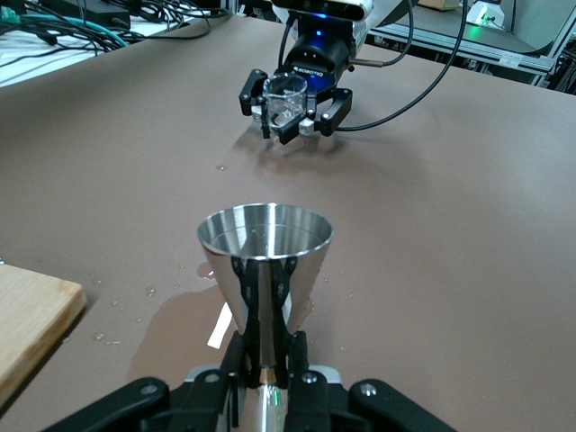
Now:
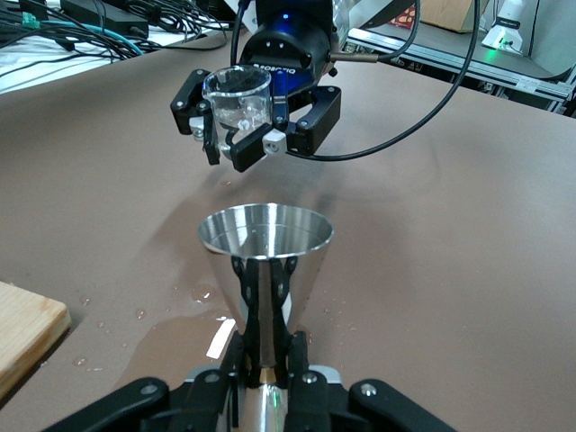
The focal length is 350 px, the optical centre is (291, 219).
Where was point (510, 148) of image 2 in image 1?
[495, 122]
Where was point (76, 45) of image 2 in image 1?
[59, 39]
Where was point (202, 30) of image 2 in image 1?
[185, 18]
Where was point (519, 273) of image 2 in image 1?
[506, 238]
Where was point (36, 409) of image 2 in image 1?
[64, 379]
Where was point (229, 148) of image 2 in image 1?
moved
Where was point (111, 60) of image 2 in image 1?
[95, 53]
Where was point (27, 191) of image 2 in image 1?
[29, 183]
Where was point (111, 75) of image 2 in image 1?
[98, 67]
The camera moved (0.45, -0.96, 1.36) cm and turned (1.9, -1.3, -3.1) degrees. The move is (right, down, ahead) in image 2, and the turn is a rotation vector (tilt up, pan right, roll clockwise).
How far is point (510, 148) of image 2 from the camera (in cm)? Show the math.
Same point in image 1: (495, 122)
Lens distortion: small
Without the rotation = (495, 122) rotated by (-1.9, 1.3, 3.1) degrees = (509, 145)
Disparity in y = 145 - 148 = -3 px, too small to triangulate
Depth ≈ 65.9 cm
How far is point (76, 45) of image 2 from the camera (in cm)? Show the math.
Same point in image 1: (59, 39)
Lens distortion: small
Without the rotation = (59, 39) rotated by (-1.9, 1.3, 3.1) degrees = (83, 44)
Disparity in x = 83 - 76 = 7 px, too small to triangulate
Depth ≈ 62.2 cm
